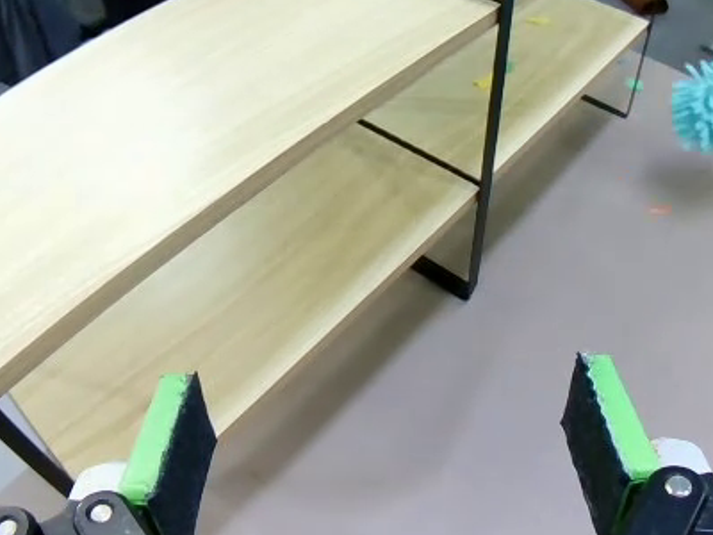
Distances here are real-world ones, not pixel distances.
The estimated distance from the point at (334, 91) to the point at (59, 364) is 0.295m.
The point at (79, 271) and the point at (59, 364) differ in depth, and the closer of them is the point at (79, 271).
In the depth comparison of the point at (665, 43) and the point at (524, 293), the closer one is the point at (524, 293).
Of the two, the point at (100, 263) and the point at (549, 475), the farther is the point at (549, 475).
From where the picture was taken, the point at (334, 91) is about 0.349m away.
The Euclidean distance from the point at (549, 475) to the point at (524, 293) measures 0.207m.
